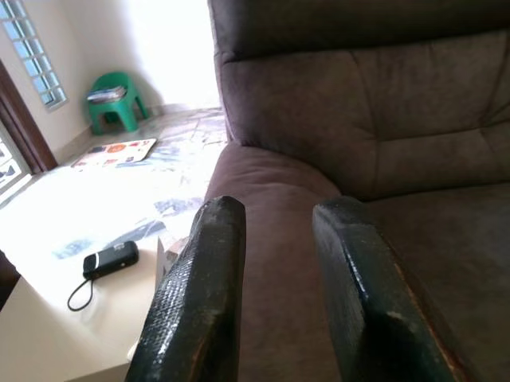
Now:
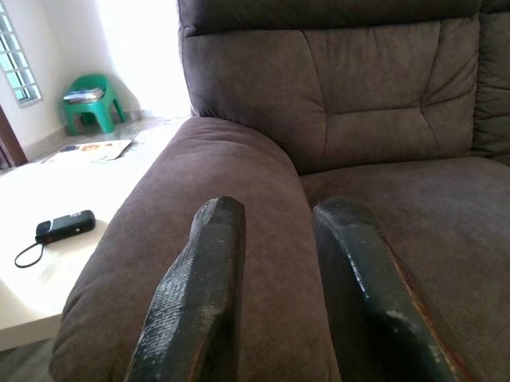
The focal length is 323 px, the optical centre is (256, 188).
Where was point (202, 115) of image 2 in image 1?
[243, 145]
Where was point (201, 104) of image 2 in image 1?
[243, 135]
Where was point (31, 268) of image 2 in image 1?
[84, 311]
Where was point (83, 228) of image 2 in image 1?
[128, 262]
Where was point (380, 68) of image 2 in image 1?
[437, 89]
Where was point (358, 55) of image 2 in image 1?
[413, 75]
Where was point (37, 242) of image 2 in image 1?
[86, 279]
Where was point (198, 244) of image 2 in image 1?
on the gripper
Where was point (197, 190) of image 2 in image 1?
[264, 271]
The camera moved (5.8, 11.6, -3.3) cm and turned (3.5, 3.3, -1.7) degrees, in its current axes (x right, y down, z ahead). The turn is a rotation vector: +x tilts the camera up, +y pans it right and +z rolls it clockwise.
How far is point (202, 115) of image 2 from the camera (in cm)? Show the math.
In image 1: (243, 145)
Lens distortion: small
Without the rotation = (243, 145) rotated by (-3.5, -3.3, 1.7) degrees = (225, 164)
Disparity in y = 164 - 115 = 49 px
Pixels from centre = 164 - 188 = -24 px
Depth = (focal length * move down - pixels from centre * move ahead) / disparity = (323 * 11.6 - (-24) * (-3.3)) / 49 = (3746.8 - 79.2) / 49 = 3667.6 / 49 = 74.8 cm
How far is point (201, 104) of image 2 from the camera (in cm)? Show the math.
In image 1: (243, 135)
Lens distortion: small
Without the rotation = (243, 135) rotated by (-3.5, -3.3, 1.7) degrees = (226, 154)
Disparity in y = 154 - 104 = 50 px
Pixels from centre = 154 - 188 = -34 px
Depth = (focal length * move down - pixels from centre * move ahead) / disparity = (323 * 11.6 - (-34) * (-3.3)) / 50 = (3746.8 - 112.2) / 50 = 3634.6 / 50 = 72.7 cm
